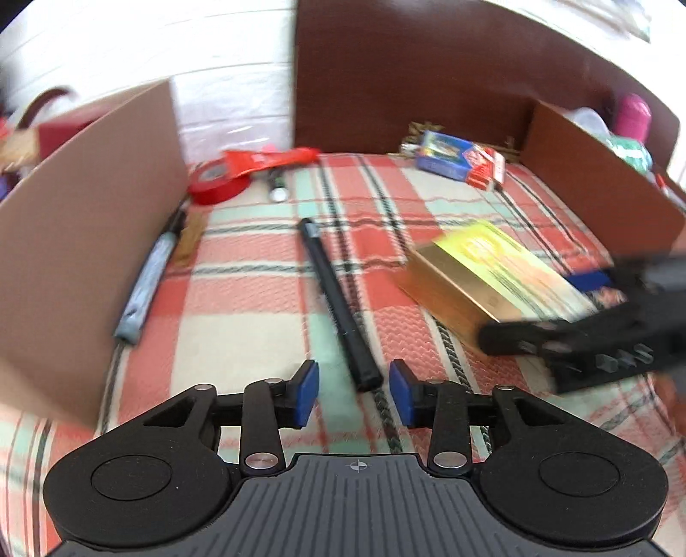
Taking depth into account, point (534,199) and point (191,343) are 0.382 meters apart.
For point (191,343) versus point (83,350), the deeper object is point (191,343).
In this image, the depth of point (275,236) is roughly 0.243 meters.
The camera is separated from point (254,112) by 0.356 meters.
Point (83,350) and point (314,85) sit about 0.369 meters from each other.
